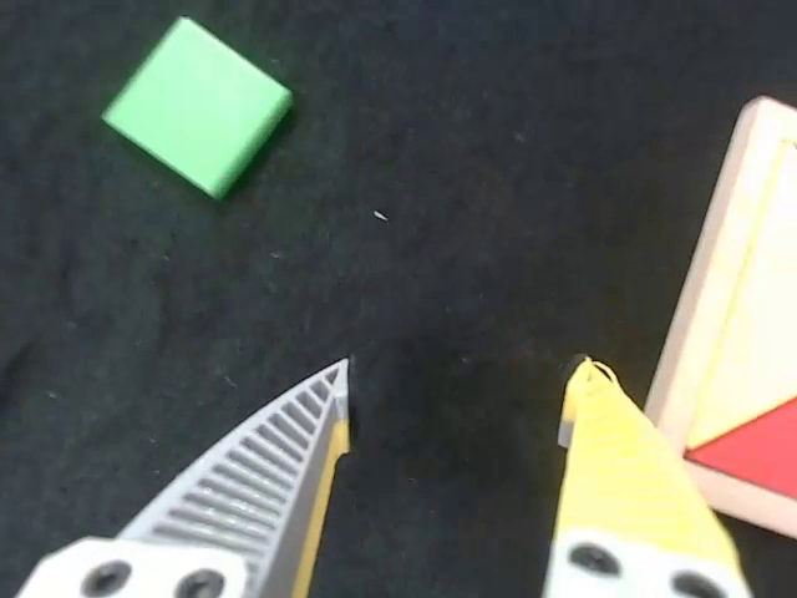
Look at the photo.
width of the green square located at x=197, y=105: 38 millimetres
